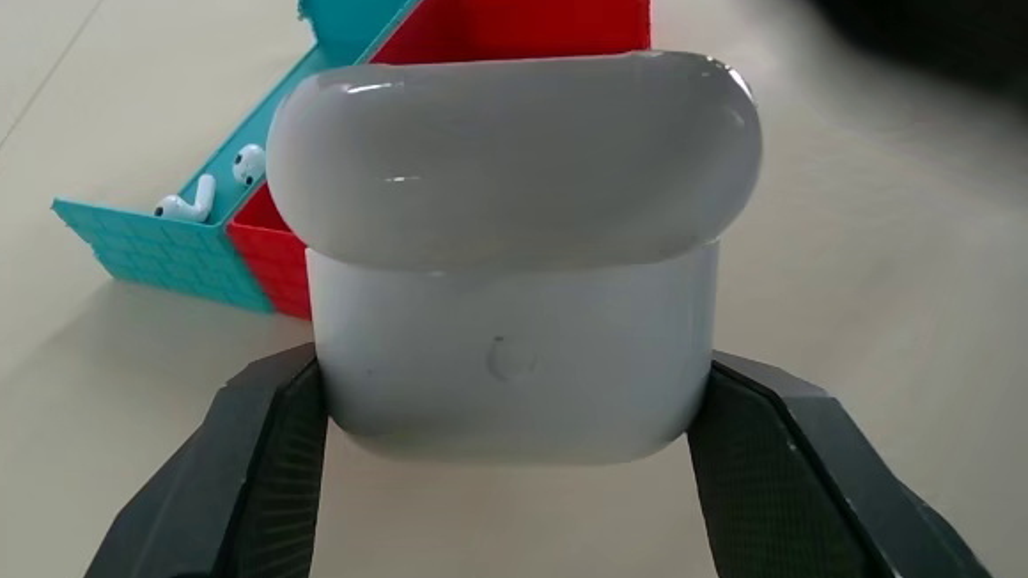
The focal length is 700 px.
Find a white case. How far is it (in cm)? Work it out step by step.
Pixel: (518, 270)
Edge pixels: (311, 273), (718, 252)
Apparent size = sqrt((718 - 311)^2 + (273 - 252)^2) = 408 px
Actual size: about 5.0 cm
Distance from the camera = focal length * actual size / apparent size = 700 * 5.0 / 408 = 8.6 cm
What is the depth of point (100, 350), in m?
0.271
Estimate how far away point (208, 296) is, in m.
0.265
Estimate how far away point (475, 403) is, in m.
0.086
